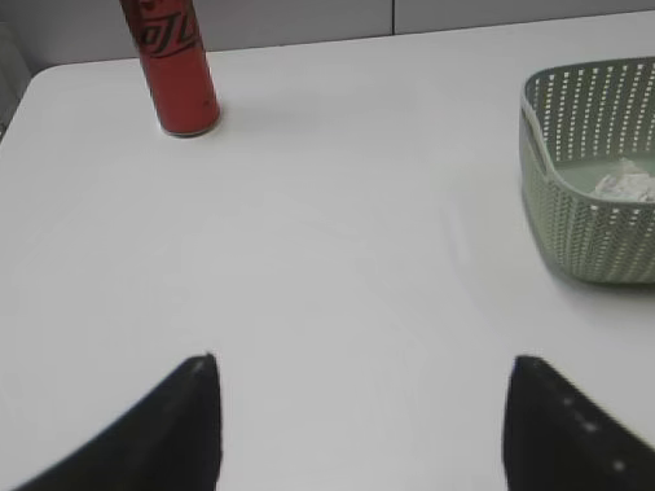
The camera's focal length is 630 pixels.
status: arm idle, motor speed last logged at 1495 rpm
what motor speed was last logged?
The last logged motor speed was 1495 rpm.
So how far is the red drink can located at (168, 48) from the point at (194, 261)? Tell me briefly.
roughly 17.5 cm
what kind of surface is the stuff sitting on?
It's a plain white tabletop.
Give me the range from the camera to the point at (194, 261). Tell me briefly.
It's 46.6 cm away.
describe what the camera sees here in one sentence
A white table with a red can at the back left and a grey-green perforated basket with something whitish in it on the right, with two dark gripper fingers at the bottom edge.
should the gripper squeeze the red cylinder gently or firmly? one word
Gently
